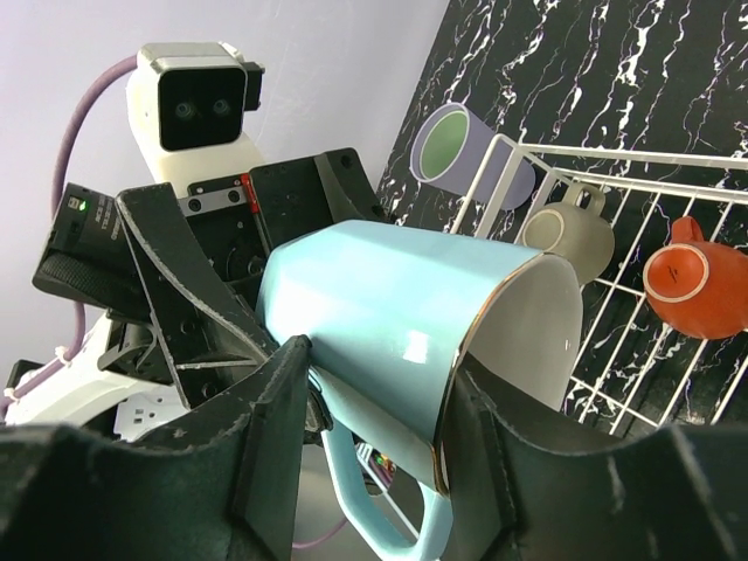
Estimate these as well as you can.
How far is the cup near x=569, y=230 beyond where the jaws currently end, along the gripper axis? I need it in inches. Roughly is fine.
7 inches
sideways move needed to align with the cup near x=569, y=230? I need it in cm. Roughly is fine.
15 centimeters to the right
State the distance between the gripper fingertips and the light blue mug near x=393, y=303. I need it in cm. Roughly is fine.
3 centimeters
